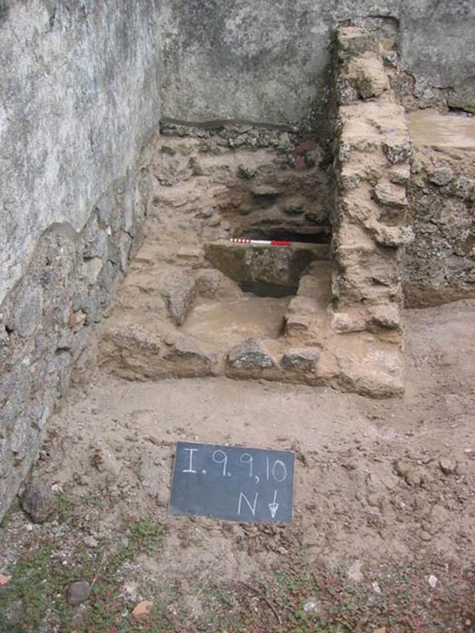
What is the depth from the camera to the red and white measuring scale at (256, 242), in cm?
471.5
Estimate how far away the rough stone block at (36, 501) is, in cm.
296.1
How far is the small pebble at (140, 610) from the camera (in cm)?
264.8
